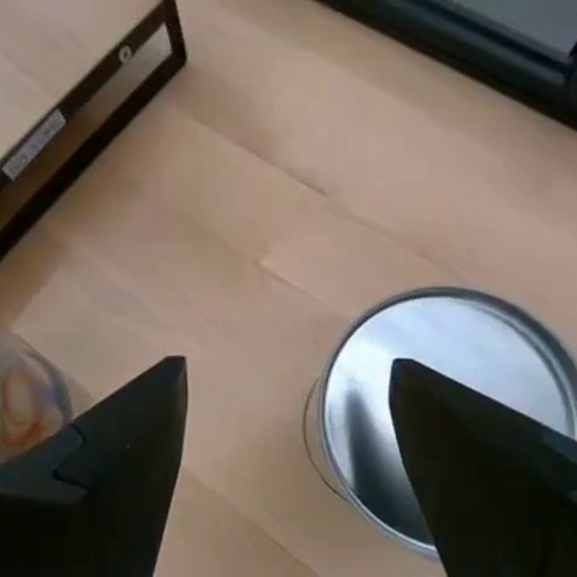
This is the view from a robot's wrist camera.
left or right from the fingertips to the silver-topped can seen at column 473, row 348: Right
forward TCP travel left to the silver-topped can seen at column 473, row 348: 3.5 cm
